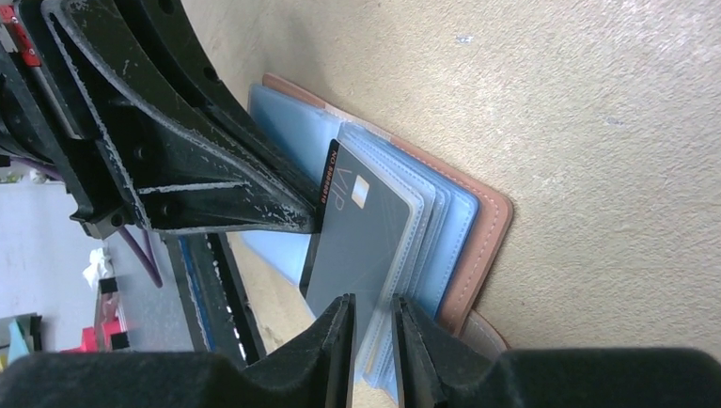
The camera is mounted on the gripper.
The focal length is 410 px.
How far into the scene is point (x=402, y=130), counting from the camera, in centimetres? 15.8 cm
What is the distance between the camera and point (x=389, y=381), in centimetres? 16.2 cm
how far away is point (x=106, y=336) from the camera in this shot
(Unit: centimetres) 80.2 cm
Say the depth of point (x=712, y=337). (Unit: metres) 0.086 m
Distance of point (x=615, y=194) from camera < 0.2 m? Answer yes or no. yes
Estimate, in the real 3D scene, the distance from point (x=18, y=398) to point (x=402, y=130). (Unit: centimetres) 13.9 cm
